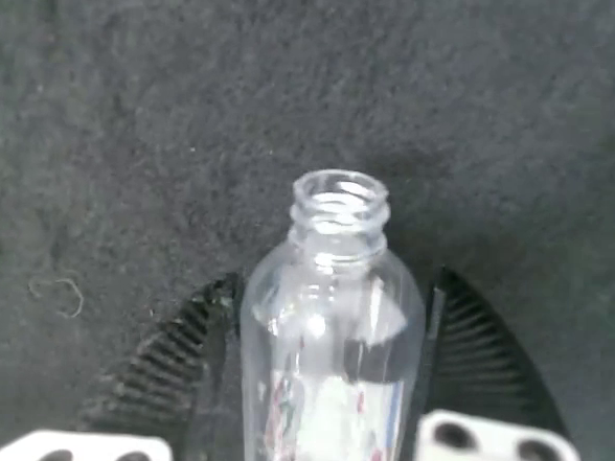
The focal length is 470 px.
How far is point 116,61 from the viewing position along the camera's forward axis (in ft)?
0.343

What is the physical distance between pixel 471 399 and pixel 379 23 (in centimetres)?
7.6

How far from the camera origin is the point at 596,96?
106 millimetres

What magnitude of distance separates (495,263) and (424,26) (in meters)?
0.064

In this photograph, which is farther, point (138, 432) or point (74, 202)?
point (74, 202)

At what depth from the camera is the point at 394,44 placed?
0.334 feet

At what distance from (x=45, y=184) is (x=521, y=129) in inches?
4.59

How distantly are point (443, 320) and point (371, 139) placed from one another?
1.74 inches

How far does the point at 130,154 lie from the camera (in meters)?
0.116

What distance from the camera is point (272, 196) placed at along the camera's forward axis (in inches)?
4.72

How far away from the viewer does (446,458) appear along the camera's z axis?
75 mm

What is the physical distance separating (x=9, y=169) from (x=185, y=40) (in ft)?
0.188

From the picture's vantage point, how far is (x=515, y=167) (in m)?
0.115

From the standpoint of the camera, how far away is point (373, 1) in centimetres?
9.8

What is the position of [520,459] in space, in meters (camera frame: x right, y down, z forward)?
(0.033, 0.035, 0.075)

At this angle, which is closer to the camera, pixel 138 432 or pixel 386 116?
pixel 138 432

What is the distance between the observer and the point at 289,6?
0.099m

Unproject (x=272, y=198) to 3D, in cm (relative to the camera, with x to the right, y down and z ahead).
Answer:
(-0.9, -0.8, 12.0)

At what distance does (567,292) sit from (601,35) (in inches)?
2.61

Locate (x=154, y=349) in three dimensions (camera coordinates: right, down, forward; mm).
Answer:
(-33, 26, 102)
